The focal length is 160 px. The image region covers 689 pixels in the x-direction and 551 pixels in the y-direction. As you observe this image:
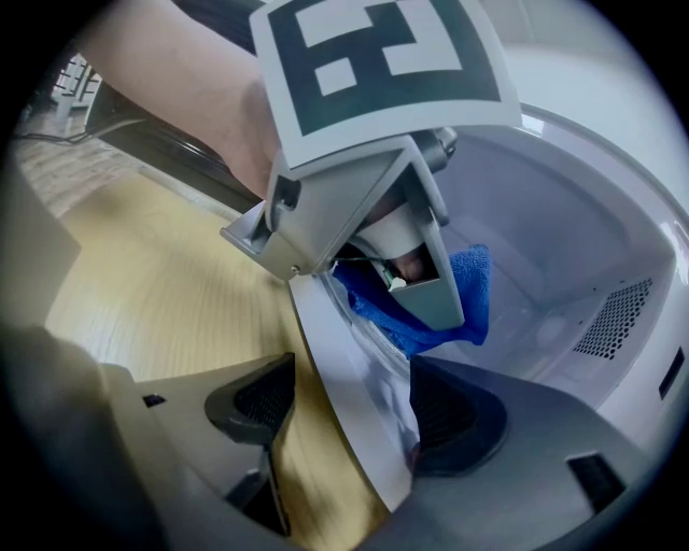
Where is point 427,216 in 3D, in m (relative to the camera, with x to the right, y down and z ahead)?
(0.035, -0.024, 0.063)

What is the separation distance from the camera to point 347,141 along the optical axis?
1.62 inches

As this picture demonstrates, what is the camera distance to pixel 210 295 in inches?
4.20

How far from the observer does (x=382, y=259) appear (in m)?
0.094

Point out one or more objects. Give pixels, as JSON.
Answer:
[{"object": "glass plate", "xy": [373, 336]}]

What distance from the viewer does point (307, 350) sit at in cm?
13.5

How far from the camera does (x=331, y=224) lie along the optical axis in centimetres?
6.3

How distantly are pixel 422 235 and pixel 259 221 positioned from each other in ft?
0.366

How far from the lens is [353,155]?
0.044 m

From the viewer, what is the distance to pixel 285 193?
0.205ft

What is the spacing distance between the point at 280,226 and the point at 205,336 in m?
0.091

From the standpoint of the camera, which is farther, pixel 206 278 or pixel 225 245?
pixel 225 245

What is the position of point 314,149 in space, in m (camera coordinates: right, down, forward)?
(-0.010, -0.040, 0.044)

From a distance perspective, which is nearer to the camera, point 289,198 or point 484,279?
point 289,198

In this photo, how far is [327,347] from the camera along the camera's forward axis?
0.111 m

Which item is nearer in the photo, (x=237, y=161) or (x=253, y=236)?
(x=237, y=161)

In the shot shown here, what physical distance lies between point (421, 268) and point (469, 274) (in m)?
0.056

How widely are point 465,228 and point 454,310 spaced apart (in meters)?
0.246
